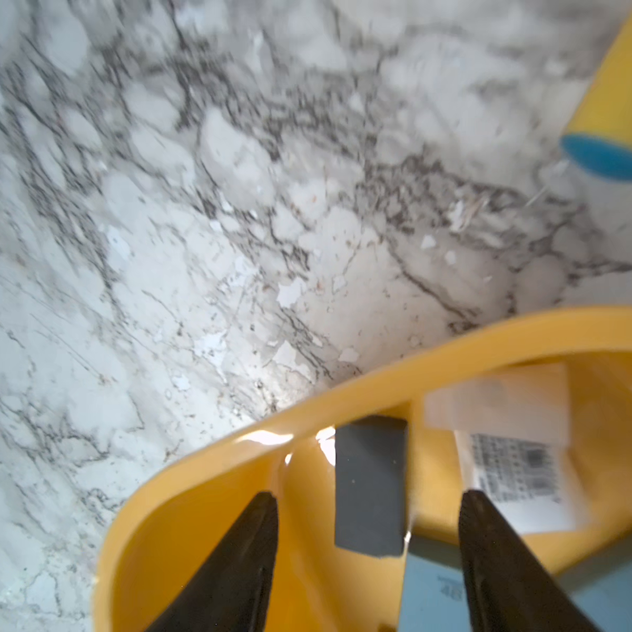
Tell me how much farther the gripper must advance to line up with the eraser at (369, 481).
0.023 m
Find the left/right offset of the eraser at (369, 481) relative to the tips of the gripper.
right: 0.003 m
